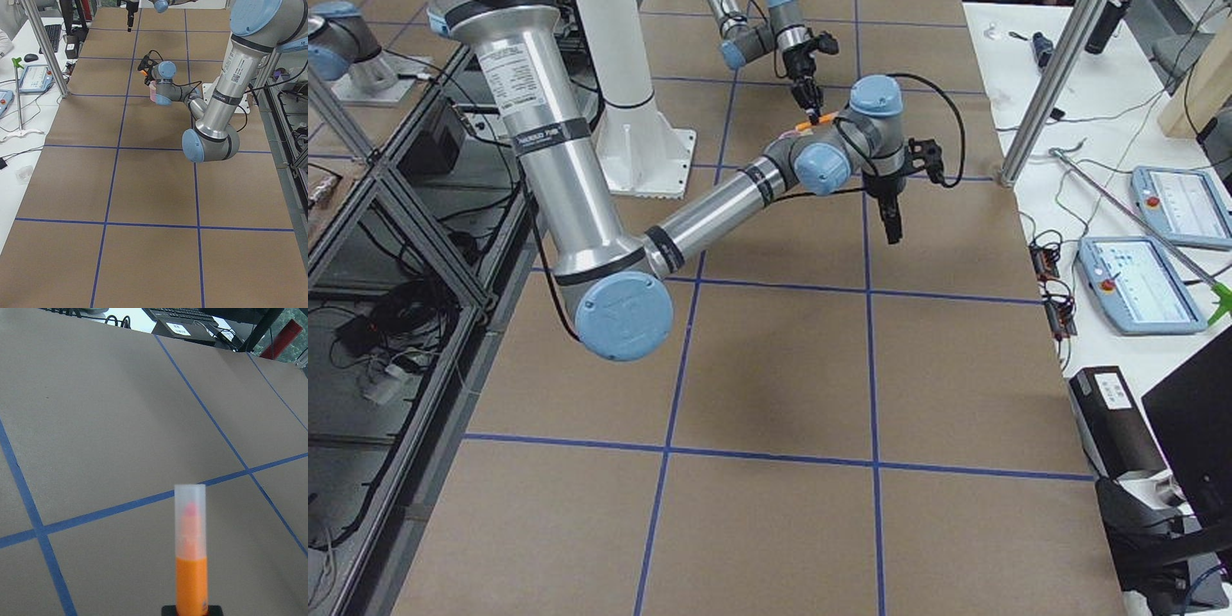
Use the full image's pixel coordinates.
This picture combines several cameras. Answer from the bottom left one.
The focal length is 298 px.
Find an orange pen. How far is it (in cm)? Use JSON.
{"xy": [192, 564], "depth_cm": 13.7}
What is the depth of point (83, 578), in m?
0.29
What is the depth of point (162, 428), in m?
0.51
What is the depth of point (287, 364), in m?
1.19
